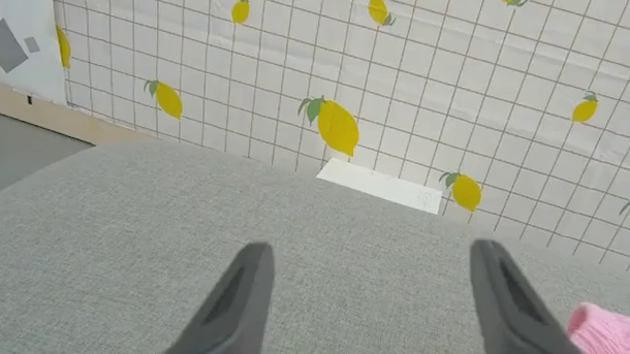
Q1. Between the lemon-patterned wall panel seen at (x=467, y=24) and the spot at (x=298, y=174), what's closest to the camera? Format: JSON
A1. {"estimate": "spot at (x=298, y=174)"}

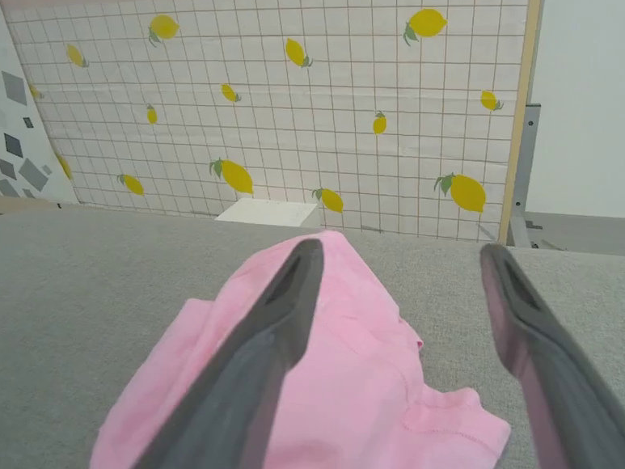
Q2. Between the spot at (x=576, y=54) and the spot at (x=194, y=124), what's closest to the camera? Format: JSON
A2. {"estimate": "spot at (x=576, y=54)"}

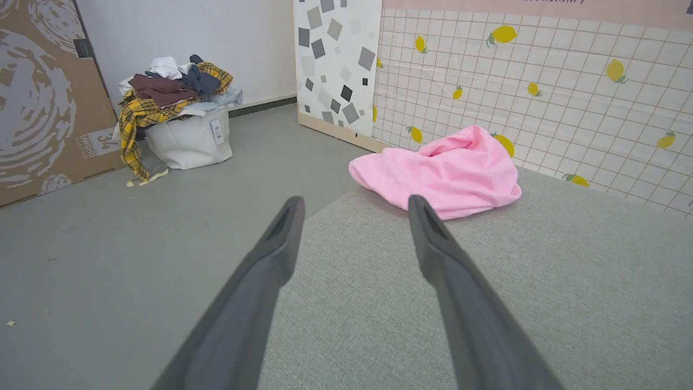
Q3. Between the spot at (x=262, y=33) and the spot at (x=104, y=162), what's closest to the camera? Format: JSON
A3. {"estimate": "spot at (x=104, y=162)"}

